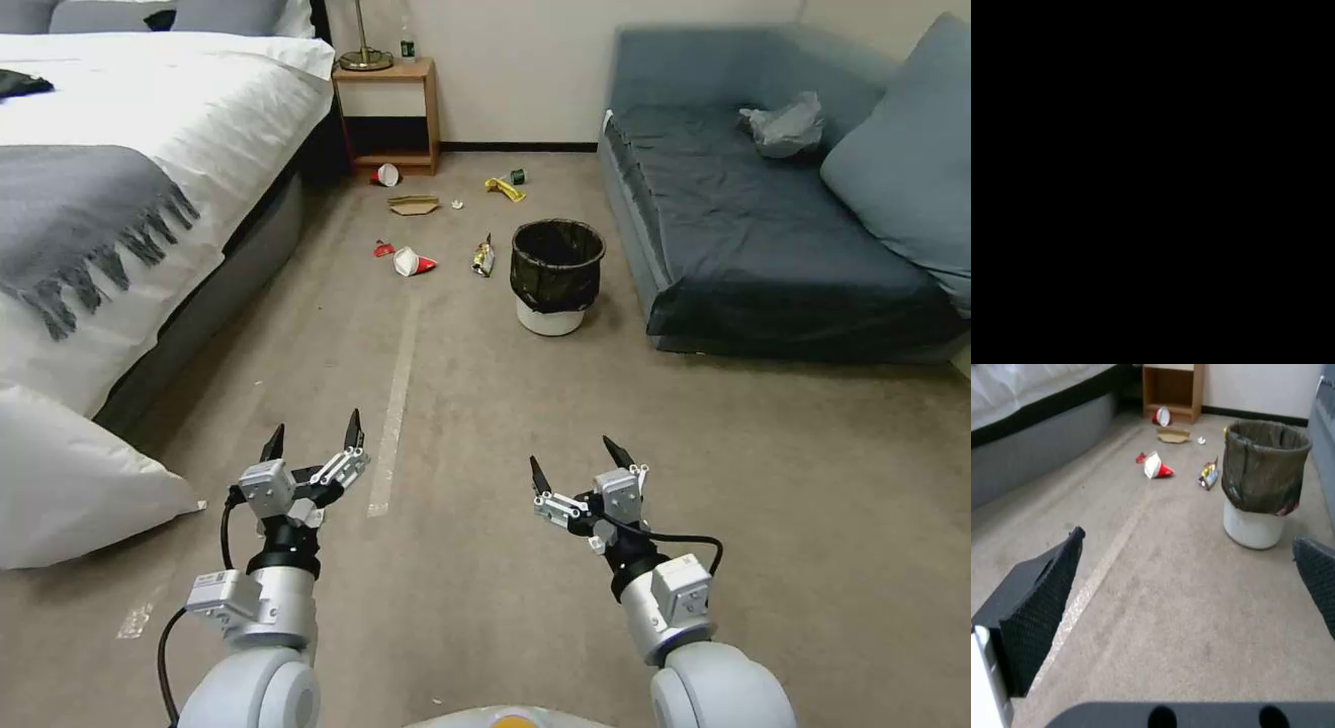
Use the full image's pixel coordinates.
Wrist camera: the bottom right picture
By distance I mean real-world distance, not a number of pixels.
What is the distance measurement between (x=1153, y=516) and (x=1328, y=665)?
0.641 metres

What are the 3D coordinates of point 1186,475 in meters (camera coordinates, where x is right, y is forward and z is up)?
(0.166, 1.196, 0.260)

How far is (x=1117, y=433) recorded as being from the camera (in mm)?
1615

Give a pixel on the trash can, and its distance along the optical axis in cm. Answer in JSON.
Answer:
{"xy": [1260, 480], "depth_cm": 68.5}

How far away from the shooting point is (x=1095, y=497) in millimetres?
1050

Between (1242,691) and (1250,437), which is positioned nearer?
(1242,691)

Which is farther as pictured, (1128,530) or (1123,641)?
(1128,530)

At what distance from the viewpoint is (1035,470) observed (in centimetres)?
116.8

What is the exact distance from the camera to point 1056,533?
2.856 ft

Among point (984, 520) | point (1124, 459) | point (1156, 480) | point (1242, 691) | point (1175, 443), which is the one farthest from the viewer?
point (1175, 443)

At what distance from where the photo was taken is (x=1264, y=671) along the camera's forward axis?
51.1 cm

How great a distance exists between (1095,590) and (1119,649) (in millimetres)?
173

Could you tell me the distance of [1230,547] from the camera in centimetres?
81.0

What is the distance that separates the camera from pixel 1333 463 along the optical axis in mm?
965

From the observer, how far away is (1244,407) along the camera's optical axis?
1872mm

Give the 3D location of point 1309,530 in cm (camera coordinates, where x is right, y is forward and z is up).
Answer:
(58.2, 87.5, 4.5)

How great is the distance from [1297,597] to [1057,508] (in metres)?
0.867

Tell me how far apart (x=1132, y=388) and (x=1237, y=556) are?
66.69 inches
